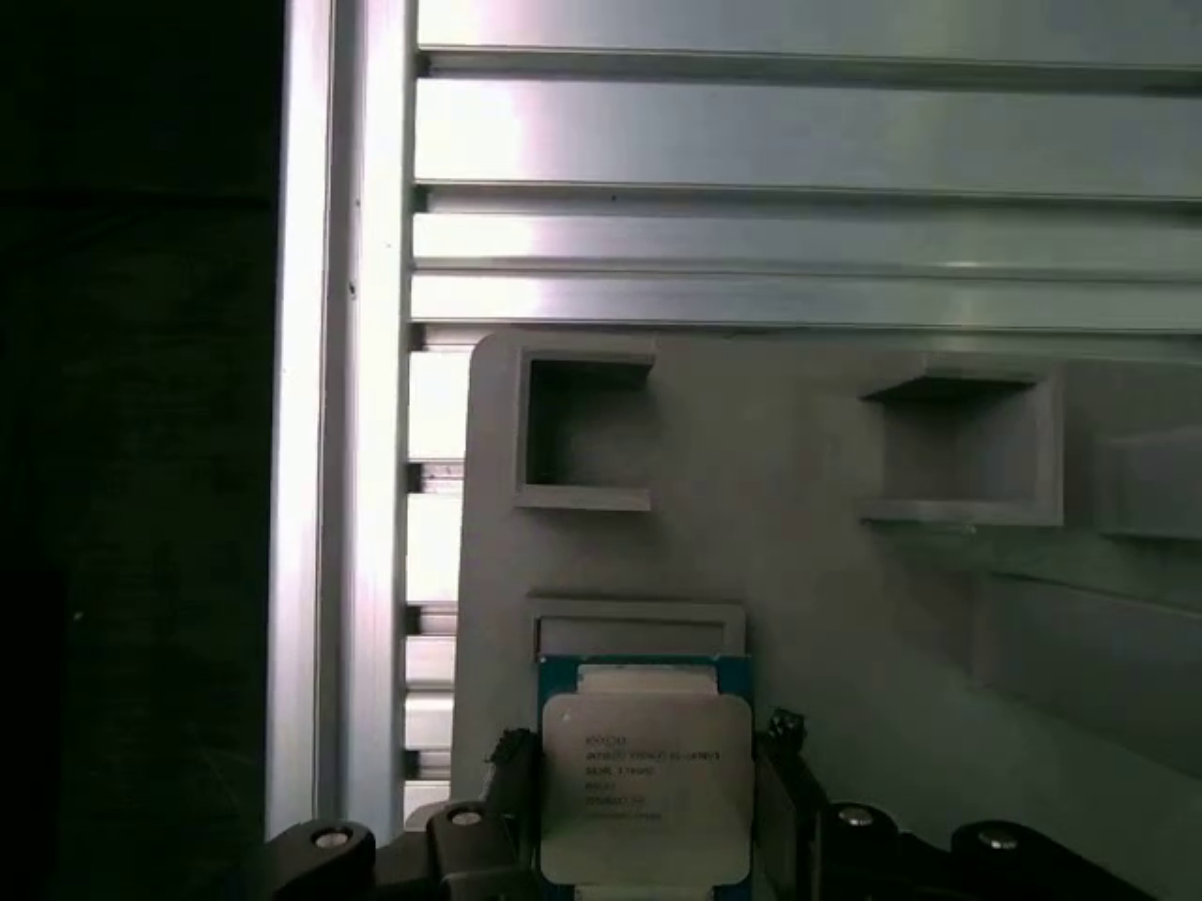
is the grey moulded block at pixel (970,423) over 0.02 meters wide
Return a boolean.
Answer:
True
